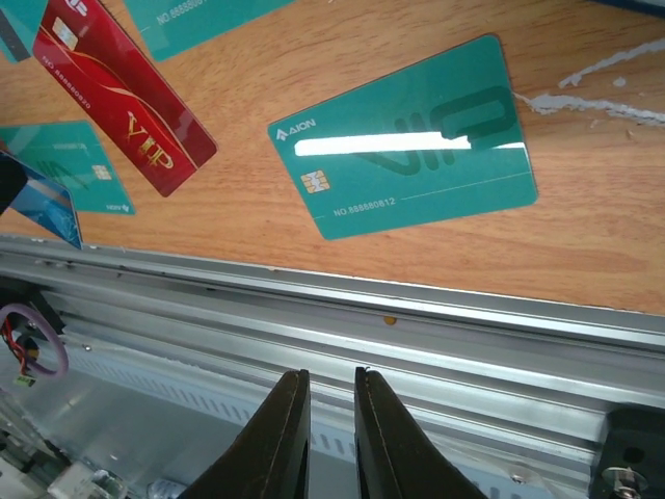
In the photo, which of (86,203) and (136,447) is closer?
(86,203)

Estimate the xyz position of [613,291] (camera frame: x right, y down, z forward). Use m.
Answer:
(0.096, 0.015, 0.137)

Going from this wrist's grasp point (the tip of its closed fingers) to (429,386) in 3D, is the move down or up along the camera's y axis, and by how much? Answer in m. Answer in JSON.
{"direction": "down", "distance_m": 0.036}

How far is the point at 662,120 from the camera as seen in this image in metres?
0.104

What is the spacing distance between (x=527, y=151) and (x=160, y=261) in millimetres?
229

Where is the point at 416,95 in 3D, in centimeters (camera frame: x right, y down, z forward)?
(2.7, -4.7, 12.6)

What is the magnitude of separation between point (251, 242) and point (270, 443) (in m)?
0.144

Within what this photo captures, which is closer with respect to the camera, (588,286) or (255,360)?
(588,286)

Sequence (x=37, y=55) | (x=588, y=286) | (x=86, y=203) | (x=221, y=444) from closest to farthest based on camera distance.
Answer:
(x=588, y=286) → (x=37, y=55) → (x=86, y=203) → (x=221, y=444)

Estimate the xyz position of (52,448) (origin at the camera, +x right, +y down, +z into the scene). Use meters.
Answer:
(-0.519, 0.378, 0.757)

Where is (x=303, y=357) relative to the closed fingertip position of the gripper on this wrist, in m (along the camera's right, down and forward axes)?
(-0.015, 0.030, 0.142)

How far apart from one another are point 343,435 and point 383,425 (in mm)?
222

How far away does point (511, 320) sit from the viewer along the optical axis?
177 millimetres

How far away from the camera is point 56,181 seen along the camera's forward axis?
0.239 metres

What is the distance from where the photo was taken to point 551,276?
0.144 m

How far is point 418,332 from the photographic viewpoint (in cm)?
20.0

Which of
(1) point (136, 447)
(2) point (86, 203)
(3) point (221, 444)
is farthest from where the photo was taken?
(1) point (136, 447)

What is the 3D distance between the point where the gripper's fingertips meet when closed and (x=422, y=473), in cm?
4.3

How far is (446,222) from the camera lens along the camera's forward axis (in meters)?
0.148

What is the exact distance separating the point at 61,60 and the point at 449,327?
21.4 centimetres

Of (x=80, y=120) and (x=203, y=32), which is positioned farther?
(x=80, y=120)

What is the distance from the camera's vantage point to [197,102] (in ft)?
0.533

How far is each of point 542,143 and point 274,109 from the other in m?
0.091

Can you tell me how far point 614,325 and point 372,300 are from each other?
0.340 feet

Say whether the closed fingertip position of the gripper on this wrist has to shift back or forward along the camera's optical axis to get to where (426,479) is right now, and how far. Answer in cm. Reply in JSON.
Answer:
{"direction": "back", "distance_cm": 4.3}

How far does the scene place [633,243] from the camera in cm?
12.5

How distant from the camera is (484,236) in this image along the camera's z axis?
0.145 meters
